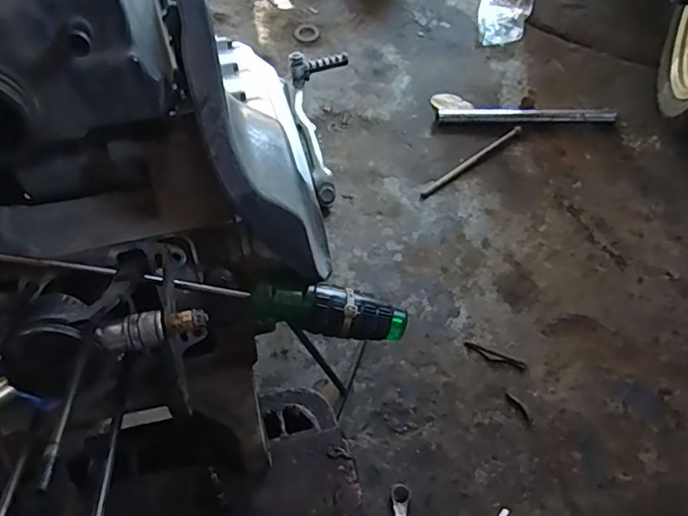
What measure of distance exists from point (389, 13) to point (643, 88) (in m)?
0.546

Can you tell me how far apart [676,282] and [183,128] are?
80.6 cm

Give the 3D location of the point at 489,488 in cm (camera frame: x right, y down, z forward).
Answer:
(18.8, 30.0, 67.2)

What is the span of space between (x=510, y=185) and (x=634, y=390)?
1.288 ft

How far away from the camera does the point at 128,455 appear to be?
43.1 centimetres

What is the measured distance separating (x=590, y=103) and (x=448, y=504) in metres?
0.806

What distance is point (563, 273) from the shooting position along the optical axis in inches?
33.78

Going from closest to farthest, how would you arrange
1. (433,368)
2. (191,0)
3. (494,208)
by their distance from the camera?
(191,0)
(433,368)
(494,208)

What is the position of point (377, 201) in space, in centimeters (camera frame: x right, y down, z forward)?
(5.7, -9.6, 92.7)

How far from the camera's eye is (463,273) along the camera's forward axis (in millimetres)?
851

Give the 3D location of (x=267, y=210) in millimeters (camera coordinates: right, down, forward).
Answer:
(-47, -29, 324)

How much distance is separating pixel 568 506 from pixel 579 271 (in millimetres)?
370

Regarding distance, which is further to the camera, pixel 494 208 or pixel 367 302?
pixel 494 208

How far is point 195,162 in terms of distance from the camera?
347 millimetres

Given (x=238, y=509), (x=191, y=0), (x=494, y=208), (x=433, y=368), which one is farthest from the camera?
(x=494, y=208)

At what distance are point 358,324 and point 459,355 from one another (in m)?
0.465

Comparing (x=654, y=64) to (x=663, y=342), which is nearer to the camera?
(x=663, y=342)

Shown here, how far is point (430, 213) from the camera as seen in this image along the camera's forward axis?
2.999 feet

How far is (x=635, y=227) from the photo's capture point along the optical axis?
0.902m

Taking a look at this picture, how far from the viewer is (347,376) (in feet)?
2.463

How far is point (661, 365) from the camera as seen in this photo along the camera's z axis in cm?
77.3

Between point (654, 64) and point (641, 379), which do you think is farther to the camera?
point (654, 64)

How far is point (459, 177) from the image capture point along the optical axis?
95.8 centimetres
